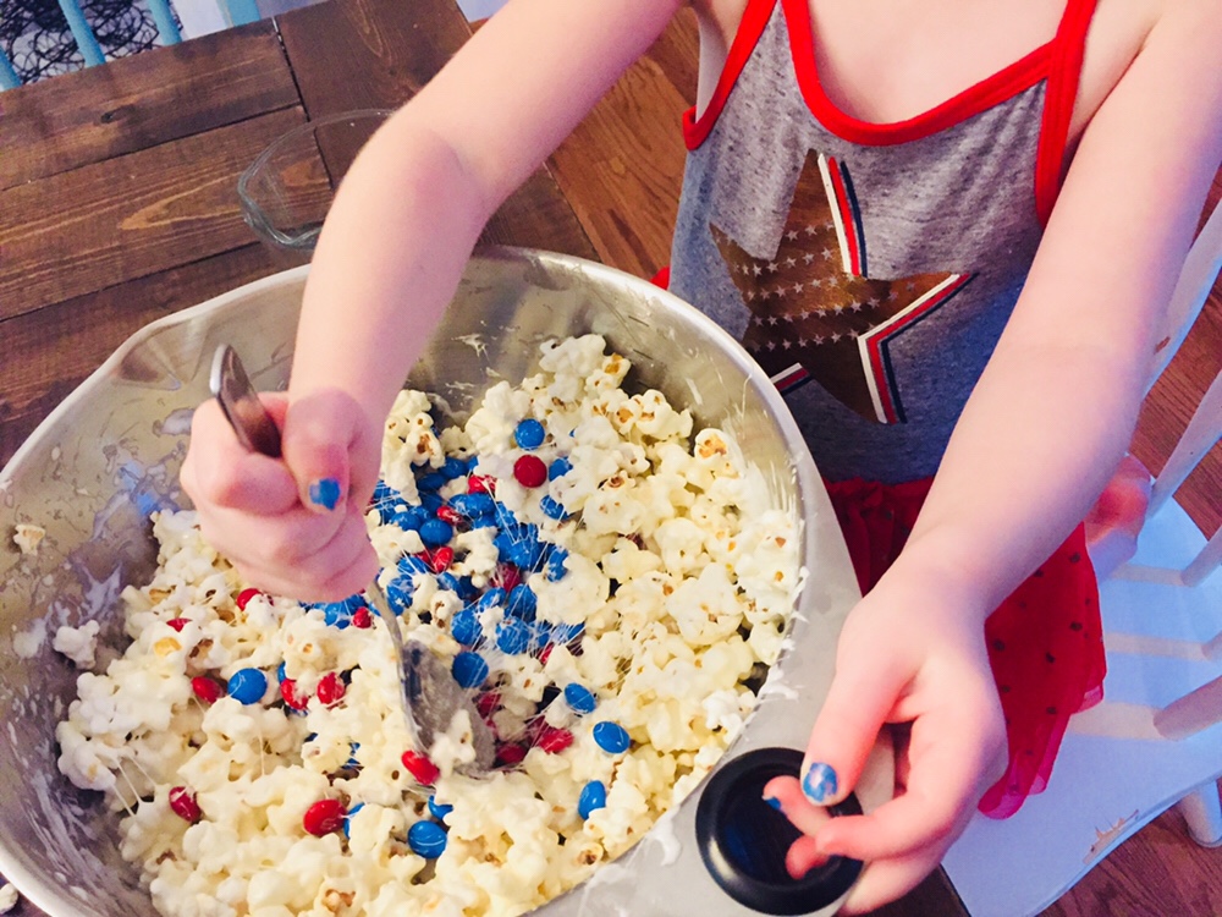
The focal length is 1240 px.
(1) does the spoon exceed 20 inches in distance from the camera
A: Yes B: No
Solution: B: No
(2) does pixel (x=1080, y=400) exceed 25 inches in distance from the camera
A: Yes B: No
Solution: B: No
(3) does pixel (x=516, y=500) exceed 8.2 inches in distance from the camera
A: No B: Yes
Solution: B: Yes
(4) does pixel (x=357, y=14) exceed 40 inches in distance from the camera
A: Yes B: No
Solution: B: No
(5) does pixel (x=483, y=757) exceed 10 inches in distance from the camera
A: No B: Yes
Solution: B: Yes
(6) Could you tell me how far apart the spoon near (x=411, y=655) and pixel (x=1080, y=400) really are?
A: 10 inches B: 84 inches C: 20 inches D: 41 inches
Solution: A: 10 inches
